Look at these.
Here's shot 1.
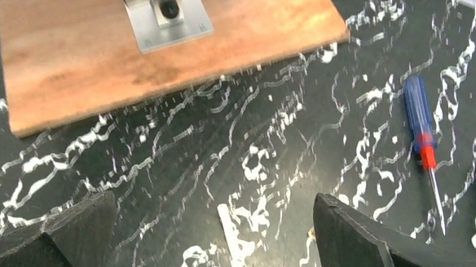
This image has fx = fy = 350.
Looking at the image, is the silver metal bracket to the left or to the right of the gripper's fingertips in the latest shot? Left
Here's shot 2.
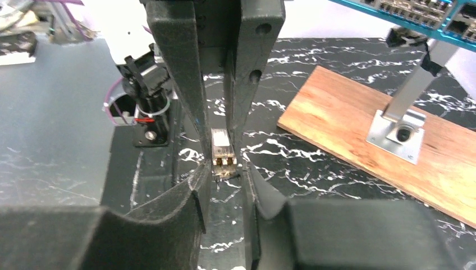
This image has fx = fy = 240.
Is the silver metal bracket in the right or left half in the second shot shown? Right
